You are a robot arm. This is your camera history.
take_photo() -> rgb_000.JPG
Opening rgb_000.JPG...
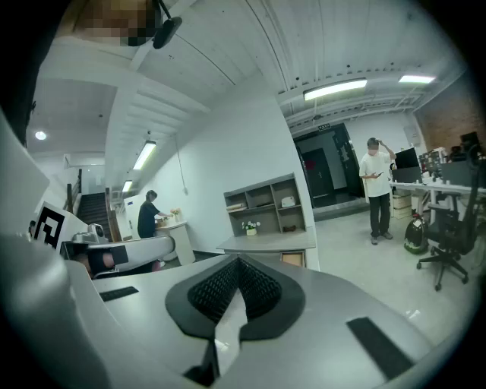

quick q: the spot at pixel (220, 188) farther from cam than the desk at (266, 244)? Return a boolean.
true

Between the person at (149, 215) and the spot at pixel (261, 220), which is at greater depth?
the person at (149, 215)

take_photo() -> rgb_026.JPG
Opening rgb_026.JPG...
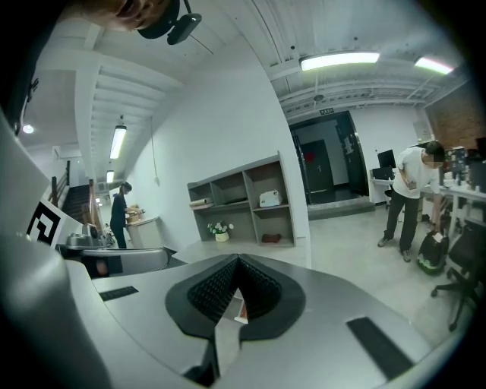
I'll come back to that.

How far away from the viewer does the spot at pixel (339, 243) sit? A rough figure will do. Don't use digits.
one hundred forty-three centimetres

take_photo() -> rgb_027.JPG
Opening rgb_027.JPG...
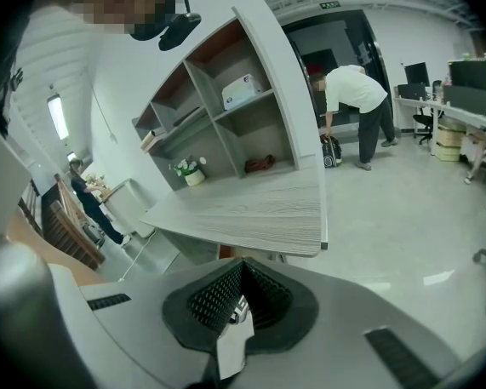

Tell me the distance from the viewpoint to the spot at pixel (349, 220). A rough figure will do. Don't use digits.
ninety-two centimetres

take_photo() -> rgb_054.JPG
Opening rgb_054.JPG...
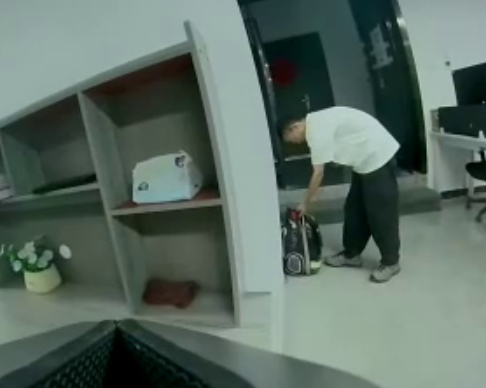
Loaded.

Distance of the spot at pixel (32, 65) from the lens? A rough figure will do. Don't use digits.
fifty-four centimetres

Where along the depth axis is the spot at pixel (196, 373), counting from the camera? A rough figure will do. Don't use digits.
seven centimetres

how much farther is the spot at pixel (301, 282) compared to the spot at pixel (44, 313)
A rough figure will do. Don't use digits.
one hundred forty-eight centimetres

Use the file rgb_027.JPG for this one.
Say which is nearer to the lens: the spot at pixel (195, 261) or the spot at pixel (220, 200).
the spot at pixel (220, 200)

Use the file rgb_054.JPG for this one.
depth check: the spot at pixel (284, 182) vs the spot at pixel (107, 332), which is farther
the spot at pixel (284, 182)

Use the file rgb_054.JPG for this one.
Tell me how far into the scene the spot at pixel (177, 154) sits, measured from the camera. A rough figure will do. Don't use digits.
fifty-two centimetres

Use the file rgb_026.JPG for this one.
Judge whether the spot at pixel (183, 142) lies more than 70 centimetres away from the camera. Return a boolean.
true

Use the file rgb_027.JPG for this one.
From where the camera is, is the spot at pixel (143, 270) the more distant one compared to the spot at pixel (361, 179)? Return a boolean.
false

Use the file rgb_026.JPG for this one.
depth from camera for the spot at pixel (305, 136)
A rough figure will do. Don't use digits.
three hundred twenty-four centimetres

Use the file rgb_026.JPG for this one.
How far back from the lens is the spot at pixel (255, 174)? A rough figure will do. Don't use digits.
eighty-five centimetres

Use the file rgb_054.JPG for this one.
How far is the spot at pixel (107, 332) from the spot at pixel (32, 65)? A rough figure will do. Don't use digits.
eighty-two centimetres

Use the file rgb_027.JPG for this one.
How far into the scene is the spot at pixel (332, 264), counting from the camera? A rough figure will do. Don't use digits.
seventy-three centimetres

